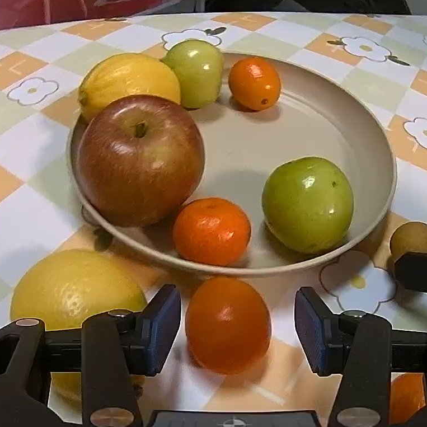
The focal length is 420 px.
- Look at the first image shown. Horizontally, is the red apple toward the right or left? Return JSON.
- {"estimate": "left"}
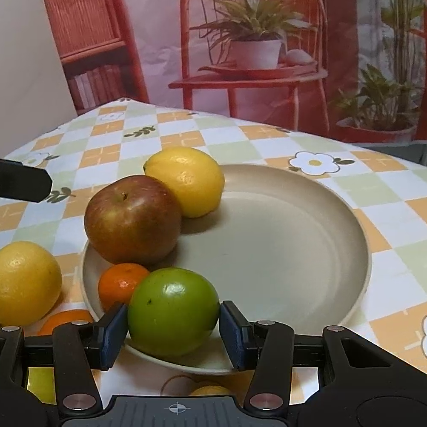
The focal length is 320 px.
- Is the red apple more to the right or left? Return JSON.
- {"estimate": "left"}
